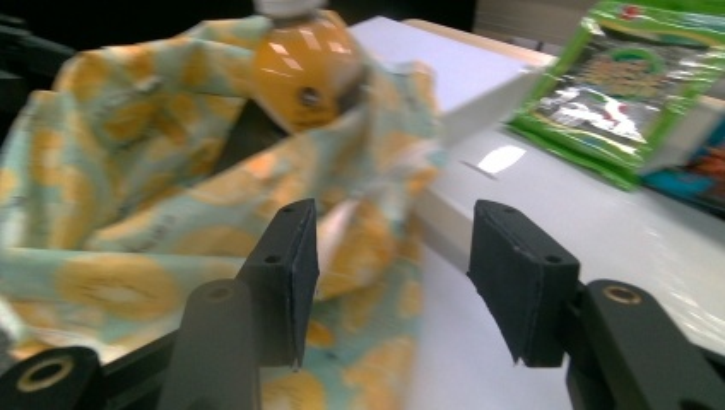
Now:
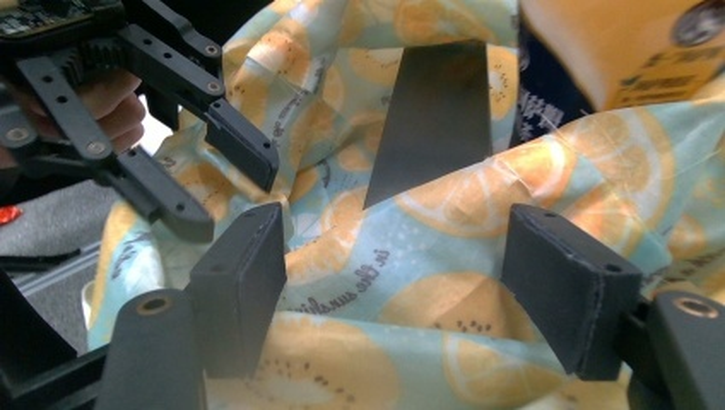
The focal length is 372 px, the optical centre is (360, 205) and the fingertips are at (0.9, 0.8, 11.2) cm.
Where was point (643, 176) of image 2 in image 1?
[308, 166]
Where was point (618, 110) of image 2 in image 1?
[299, 136]
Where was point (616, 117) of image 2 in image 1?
[297, 137]
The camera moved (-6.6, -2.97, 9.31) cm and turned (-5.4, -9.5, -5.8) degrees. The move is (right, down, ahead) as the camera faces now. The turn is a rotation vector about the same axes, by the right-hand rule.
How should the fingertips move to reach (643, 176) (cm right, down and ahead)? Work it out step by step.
Match in image 1: (308, 166)
Lens distortion: small
Corrected for the turn = (308, 166) rotated by (5.4, 9.5, 5.8) degrees = (376, 129)
Parallax in x = 376 − 643 = -267 px
Pixels from centre = 376 − 360 = 16 px
Depth = (focal length × move right − pixels from centre × move ahead) / parallax = (372 × (-6.6) − 16 × 9.31) / (-267) = (-2455.2 − 148.96) / (-267) = -2604.16 / (-267) = 9.8 cm
Right of the camera = (x − centre x) × depth / focal length = (643 − 360) × 9.8 / 372 = 7.5 cm
Down from the camera = (y − centre y) × depth / focal length = (176 − 205) × 9.8 / 372 = -0.8 cm
Offset = (right, down, depth) − fingertips = (7.5, -0.8, 9.8) − (0.9, 0.8, 11.2) = (6.6, -1.6, -1.4) cm
Between the fingers? no
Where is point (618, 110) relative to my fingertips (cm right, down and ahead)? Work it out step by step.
Match in image 1: (299, 136)
Lens distortion: small
Corrected for the turn = (299, 136) rotated by (5.4, 9.5, 5.8) degrees = (370, 97)
Parallax in x = 370 − 618 = -248 px
Pixels from centre = 370 − 360 = 10 px
Depth = (focal length × move right − pixels from centre × move ahead) / parallax = (372 × (-6.6) − 10 × 9.31) / (-248) = (-2455.2 − 93.1) / (-248) = -2548.3 / (-248) = 10.3 cm
Right of the camera = (x − centre x) × depth / focal length = (618 − 360) × 10.3 / 372 = 7.1 cm
Down from the camera = (y − centre y) × depth / focal length = (110 − 205) × 10.3 / 372 = -2.6 cm
Offset = (right, down, depth) − fingertips = (7.1, -2.6, 10.3) − (0.9, 0.8, 11.2) = (6.2, -3.4, -0.9) cm
Between the fingers? no
